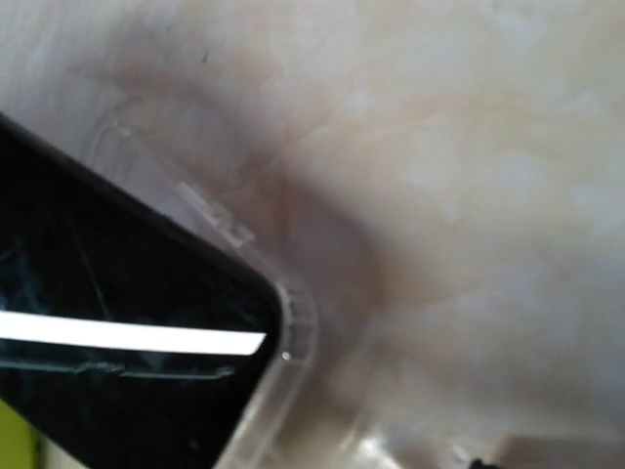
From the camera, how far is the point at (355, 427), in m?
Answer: 0.115 m
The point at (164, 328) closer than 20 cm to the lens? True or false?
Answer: true
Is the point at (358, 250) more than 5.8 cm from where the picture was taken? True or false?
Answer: true
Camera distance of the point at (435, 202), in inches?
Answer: 4.3 in
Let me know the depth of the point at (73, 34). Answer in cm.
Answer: 27.2 cm
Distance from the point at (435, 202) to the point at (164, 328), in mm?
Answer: 66 mm
